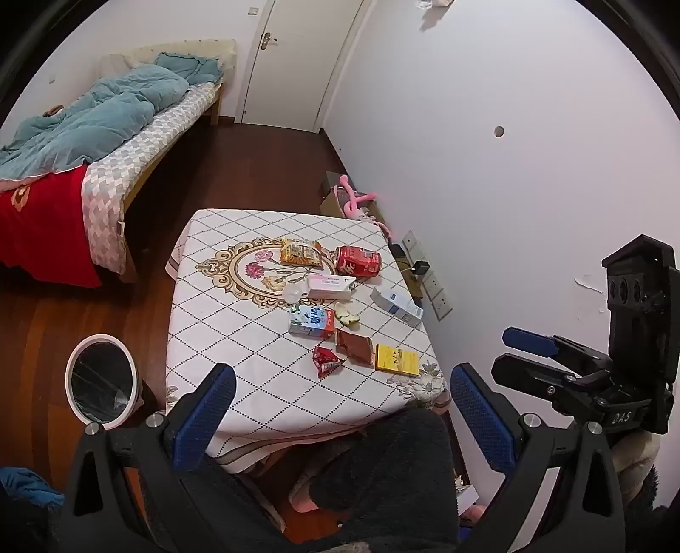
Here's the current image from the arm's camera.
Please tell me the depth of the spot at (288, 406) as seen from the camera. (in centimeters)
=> 39.4 centimeters
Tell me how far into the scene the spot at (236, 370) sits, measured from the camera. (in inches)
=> 15.8 inches
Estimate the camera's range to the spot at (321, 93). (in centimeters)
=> 205.5 centimeters
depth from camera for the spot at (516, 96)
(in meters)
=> 0.538 meters
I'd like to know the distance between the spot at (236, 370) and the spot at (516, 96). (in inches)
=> 42.9 inches
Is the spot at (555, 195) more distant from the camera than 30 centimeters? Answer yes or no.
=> yes
